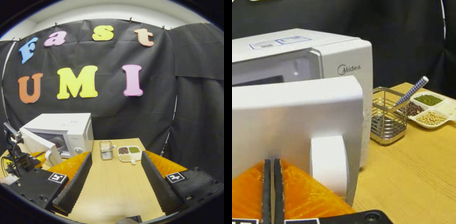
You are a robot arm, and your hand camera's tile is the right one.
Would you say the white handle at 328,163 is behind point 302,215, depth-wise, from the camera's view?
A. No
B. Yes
B.
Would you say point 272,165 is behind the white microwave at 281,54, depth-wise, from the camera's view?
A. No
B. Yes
A.
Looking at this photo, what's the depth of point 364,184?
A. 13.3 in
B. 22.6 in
A.
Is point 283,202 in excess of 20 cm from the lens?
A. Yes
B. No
B.
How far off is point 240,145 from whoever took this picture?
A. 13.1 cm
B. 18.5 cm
A.
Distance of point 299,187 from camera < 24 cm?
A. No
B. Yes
B.
